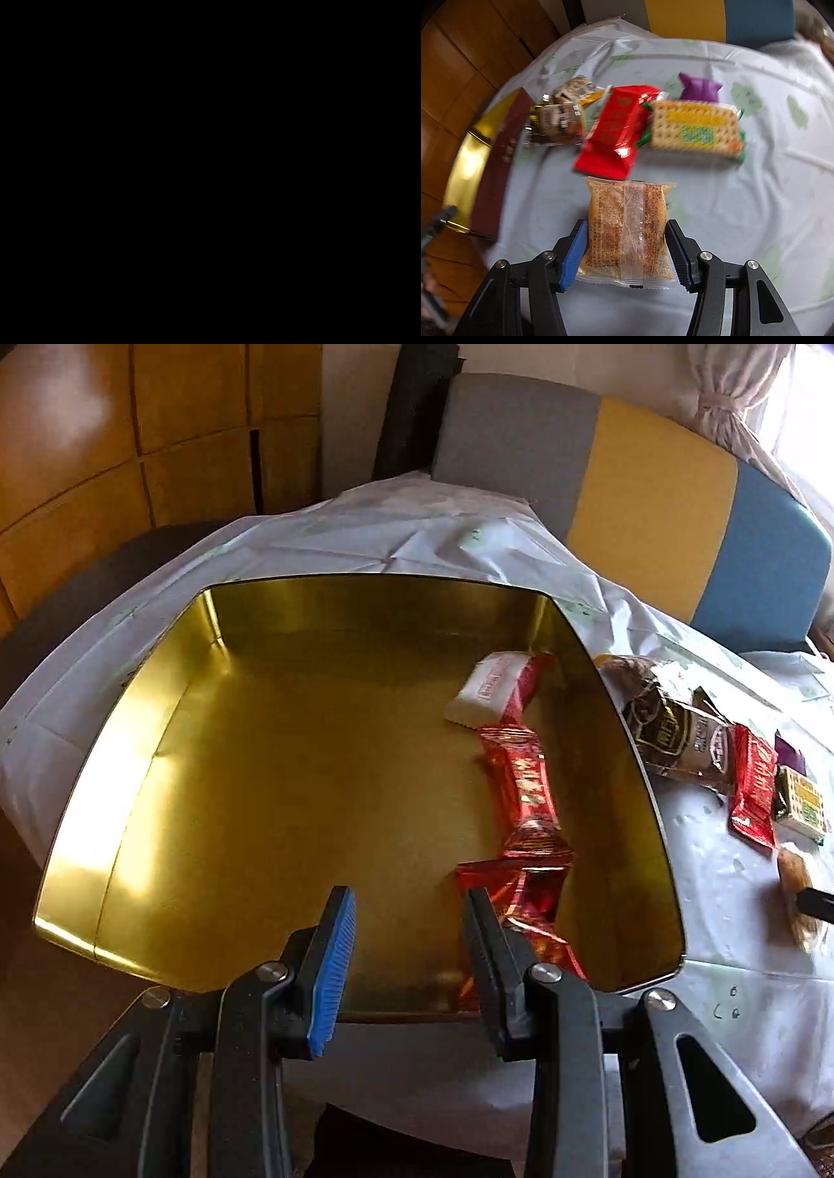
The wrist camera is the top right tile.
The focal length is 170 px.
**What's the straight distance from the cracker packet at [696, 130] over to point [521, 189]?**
approx. 222mm

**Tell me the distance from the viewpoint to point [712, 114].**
approx. 137mm

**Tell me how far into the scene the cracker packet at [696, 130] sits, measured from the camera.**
approx. 139mm

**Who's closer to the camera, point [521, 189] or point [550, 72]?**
point [521, 189]

